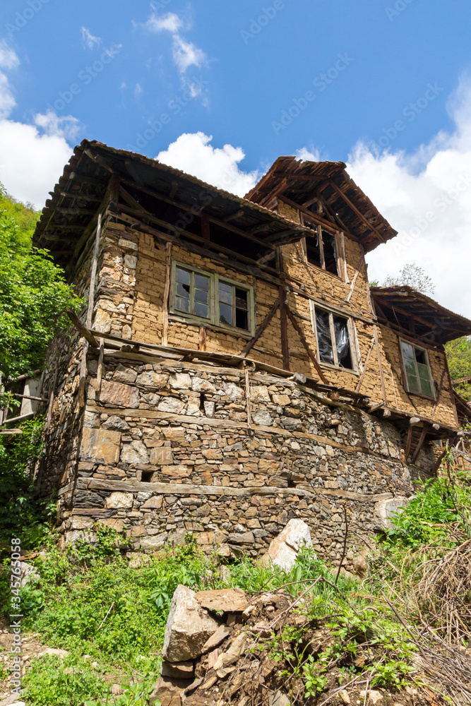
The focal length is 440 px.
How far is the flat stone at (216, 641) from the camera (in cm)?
444.1
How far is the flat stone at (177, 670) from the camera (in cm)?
440.2
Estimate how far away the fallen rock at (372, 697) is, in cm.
348.6
